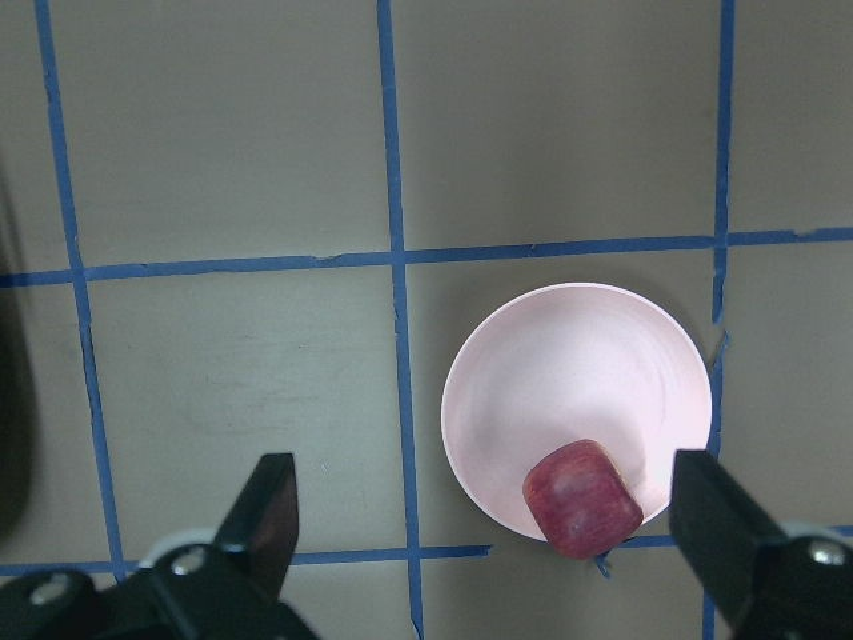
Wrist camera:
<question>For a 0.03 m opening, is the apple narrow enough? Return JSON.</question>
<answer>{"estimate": false}</answer>
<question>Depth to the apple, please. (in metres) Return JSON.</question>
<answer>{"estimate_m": 0.420}</answer>
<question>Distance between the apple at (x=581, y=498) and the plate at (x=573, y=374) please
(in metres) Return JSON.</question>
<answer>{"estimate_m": 0.096}</answer>
